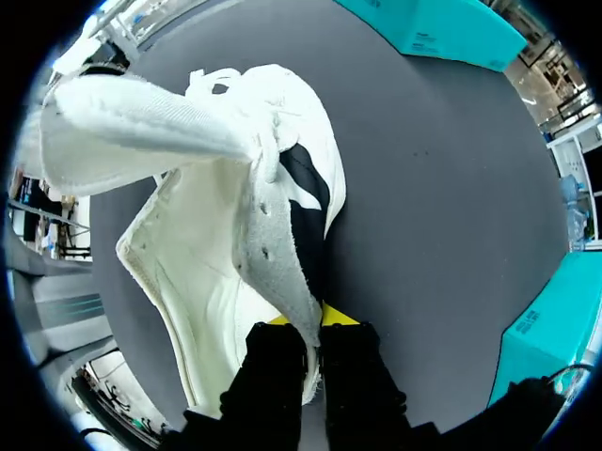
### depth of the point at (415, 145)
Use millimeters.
171 millimeters

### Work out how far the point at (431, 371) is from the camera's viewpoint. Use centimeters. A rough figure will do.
16 centimeters

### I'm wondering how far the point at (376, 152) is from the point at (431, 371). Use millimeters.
254 millimeters

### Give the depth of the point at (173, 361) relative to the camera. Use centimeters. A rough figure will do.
18 centimeters

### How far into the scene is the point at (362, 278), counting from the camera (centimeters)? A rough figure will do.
17 centimeters

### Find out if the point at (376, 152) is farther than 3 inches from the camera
Yes

